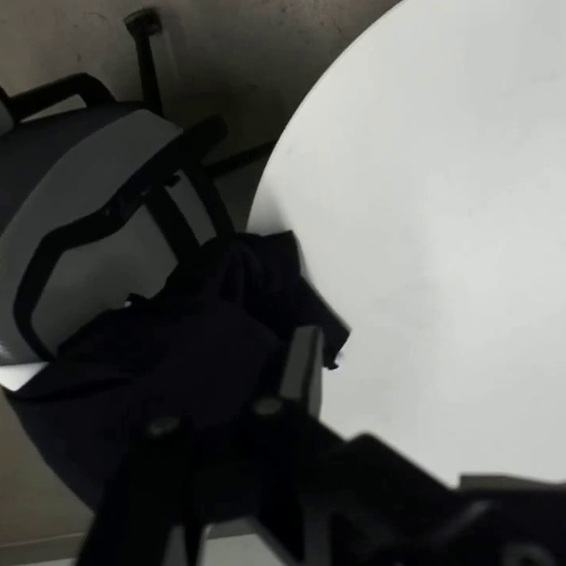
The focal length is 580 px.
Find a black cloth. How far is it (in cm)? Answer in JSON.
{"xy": [170, 354], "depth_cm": 48.1}
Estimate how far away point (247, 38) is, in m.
1.337
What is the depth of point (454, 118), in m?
0.591
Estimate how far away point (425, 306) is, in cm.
70.7
